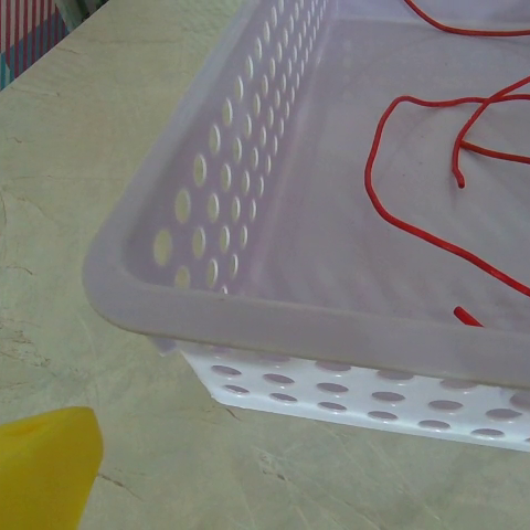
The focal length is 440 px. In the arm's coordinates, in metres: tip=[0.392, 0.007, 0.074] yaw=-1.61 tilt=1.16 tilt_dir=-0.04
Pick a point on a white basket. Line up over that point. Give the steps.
White basket: at (246, 210)
Going straight down, the gripper lands at: (316, 493)
Gap right in the image ~ -0.028 m
Gap up in the image ~ 0.102 m
Image right, in the arm's axes = (cos(yaw), sin(yaw)) = (cos(-1.61), sin(-1.61)) = (-0.039, -0.999)
Image up, in the arm's axes = (-sin(yaw), cos(yaw)) = (0.999, -0.039)
Move = gap right * image right + gap up * image up = -0.028 * (-0.039, -0.999) + 0.102 * (0.999, -0.039) = (0.103, 0.024) m
New position = tip + move = (0.392, 0.007) + (0.103, 0.024) = (0.495, 0.031) m
Length of the move = sqrt(0.103**2 + 0.024**2) = 0.106 m
Lined up to begin with (within 0.02 m)? 0.106 >= 0.02, so no
